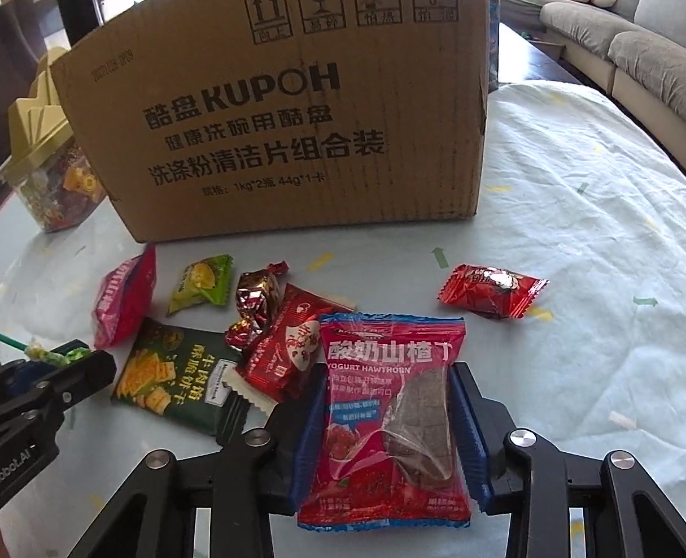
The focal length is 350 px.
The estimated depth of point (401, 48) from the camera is 112 millimeters.
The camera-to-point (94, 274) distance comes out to 225 millimeters.
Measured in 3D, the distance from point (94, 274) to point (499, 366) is 282 millimeters.
